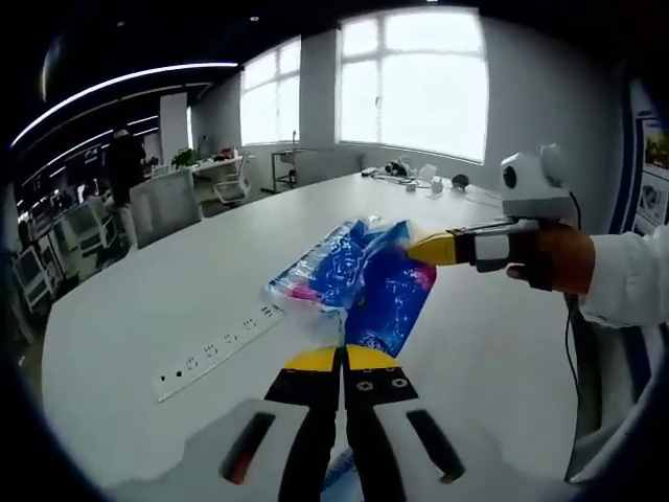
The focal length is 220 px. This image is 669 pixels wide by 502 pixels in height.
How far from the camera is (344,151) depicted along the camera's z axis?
2.488m

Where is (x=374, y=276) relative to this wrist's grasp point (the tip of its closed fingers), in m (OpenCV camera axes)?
(0.029, -0.029, 0.047)

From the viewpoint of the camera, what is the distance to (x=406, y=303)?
164mm

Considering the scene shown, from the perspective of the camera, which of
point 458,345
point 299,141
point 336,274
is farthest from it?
point 299,141

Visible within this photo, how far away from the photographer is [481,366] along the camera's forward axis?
0.837 feet

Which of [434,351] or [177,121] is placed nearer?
[434,351]

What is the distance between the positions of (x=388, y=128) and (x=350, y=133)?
0.501m

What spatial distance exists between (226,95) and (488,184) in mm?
5057

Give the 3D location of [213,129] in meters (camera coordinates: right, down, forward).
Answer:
(-3.099, -2.904, 4.114)

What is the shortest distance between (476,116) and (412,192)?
1.373 m

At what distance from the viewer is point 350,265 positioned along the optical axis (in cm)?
16.4

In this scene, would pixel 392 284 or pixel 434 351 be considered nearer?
pixel 392 284

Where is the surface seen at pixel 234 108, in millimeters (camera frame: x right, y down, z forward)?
(-2180, -2868, 3440)

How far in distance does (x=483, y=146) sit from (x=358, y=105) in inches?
57.69

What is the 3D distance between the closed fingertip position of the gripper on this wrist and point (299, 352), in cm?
20.9

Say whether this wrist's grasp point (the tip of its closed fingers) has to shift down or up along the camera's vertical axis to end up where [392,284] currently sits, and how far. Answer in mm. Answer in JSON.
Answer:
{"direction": "up", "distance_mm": 22}

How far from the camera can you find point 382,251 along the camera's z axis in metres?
0.184

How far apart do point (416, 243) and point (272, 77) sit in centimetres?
391.6

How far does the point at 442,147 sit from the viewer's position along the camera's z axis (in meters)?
1.862

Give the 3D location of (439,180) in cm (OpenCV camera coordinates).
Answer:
(56.8, -39.8, 114.9)

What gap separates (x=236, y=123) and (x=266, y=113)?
1.037m

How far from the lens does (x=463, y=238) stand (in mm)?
170

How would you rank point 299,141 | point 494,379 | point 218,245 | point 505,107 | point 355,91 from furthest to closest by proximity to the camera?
point 299,141, point 355,91, point 505,107, point 218,245, point 494,379

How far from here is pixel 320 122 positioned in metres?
2.506

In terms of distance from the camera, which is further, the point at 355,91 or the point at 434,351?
the point at 355,91

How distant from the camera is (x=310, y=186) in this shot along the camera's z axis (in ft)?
3.677

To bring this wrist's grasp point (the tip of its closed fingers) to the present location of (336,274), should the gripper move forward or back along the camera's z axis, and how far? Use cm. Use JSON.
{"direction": "forward", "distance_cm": 3.1}
